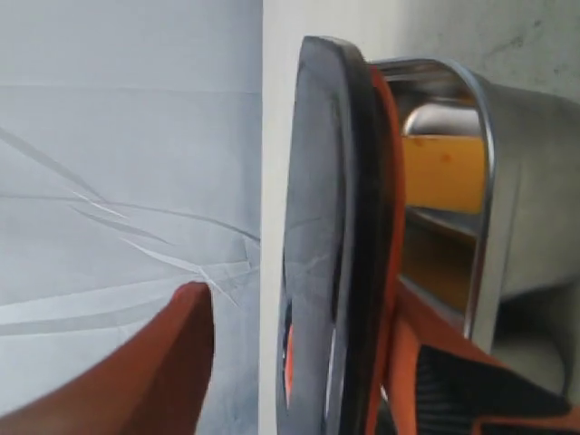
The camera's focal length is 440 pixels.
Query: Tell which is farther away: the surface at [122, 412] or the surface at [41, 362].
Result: The surface at [41, 362].
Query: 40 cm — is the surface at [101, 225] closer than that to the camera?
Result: No.
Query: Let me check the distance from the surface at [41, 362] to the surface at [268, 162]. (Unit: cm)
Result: 38.4 cm.
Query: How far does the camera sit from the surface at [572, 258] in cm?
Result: 15.0 cm.
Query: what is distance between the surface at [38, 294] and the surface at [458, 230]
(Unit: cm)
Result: 53.5 cm.
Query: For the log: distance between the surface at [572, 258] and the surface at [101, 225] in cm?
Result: 54.4 cm.
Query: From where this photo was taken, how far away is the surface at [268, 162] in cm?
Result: 54.3 cm.
